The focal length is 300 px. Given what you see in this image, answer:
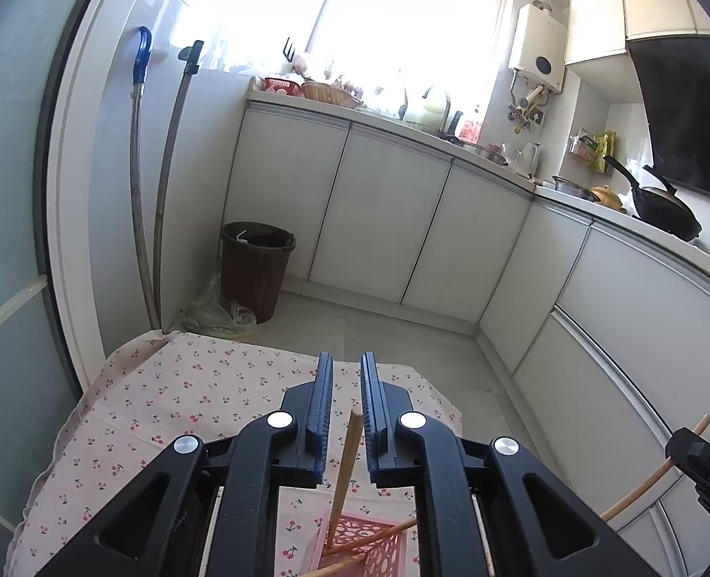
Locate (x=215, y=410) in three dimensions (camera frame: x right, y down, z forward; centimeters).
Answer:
(-19.2, 17.0, 36.4)

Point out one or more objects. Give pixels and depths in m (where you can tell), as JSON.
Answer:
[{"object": "stick", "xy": [346, 458]}, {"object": "cherry-print cloth", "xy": [177, 395], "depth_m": 0.362}]

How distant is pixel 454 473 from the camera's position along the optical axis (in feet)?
0.197

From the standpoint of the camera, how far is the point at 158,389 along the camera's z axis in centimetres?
35.6

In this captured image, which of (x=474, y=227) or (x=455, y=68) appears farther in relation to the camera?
(x=455, y=68)

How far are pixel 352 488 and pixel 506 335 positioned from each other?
0.981 meters

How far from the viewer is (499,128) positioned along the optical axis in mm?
1420

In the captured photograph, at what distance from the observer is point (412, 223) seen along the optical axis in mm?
1124

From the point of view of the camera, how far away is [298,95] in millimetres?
997

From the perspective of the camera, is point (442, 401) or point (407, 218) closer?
point (442, 401)

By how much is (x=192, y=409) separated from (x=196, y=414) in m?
0.010

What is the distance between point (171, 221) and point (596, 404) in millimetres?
1249

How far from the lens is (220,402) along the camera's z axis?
1.242 ft

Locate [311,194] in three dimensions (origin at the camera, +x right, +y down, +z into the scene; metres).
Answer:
(-0.160, -0.347, 1.066)

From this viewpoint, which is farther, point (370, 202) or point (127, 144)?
point (370, 202)

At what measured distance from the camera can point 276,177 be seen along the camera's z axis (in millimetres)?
1034

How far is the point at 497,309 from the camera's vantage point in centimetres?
120.1

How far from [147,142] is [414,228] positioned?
3.088ft
